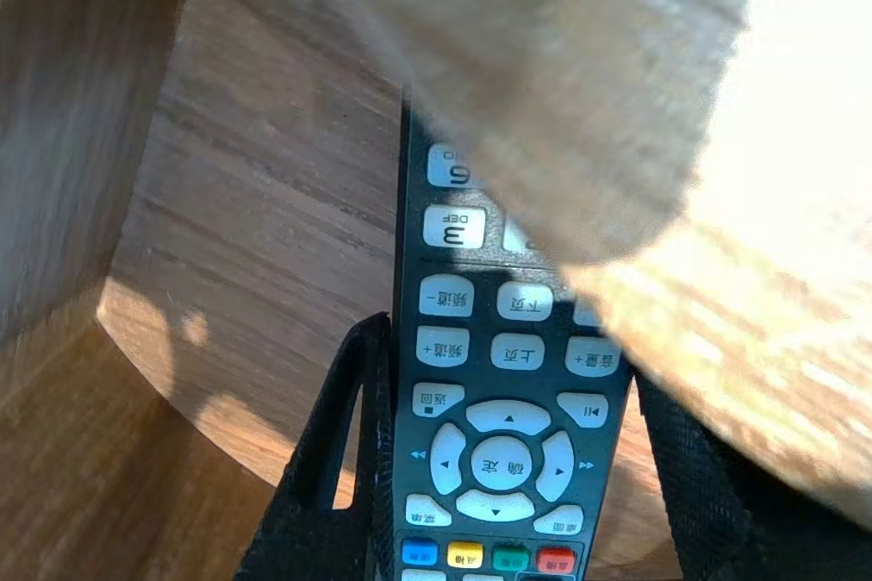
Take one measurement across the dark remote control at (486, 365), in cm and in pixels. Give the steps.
True span ~ 4.3 cm
Edges: (396, 365), (627, 366)
Span in pixels = sqrt((627 - 396)**2 + (366 - 365)**2) = 231 px
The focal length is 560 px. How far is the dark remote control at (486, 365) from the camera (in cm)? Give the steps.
Distance = focal length * true span / span in pixels = 560 * 4.3 / 231 = 10.4 cm
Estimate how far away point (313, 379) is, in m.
0.179
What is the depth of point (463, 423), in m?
0.108
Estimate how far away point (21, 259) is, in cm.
11.7
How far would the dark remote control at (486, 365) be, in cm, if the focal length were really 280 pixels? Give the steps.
Distance = focal length * true span / span in pixels = 280 * 4.3 / 231 = 5.2 cm
